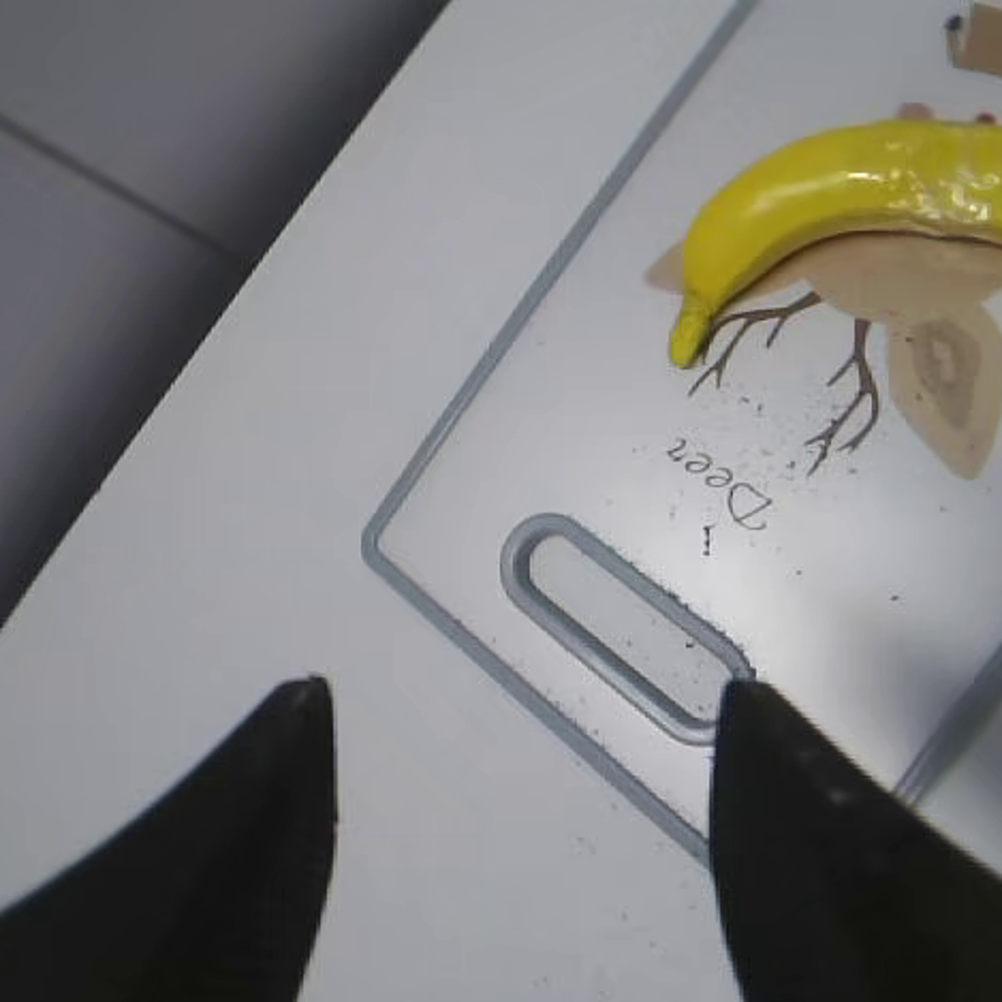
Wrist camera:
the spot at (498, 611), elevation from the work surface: 0 cm.
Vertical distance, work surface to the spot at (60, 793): 0 cm.
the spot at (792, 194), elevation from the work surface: 4 cm.
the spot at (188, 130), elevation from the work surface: 3 cm.
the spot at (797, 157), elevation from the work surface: 4 cm.
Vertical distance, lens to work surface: 38 cm.
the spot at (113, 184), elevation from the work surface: 5 cm.
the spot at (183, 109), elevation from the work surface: 4 cm.
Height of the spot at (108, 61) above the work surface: 8 cm.
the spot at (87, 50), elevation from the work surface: 9 cm.
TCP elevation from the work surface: 27 cm.
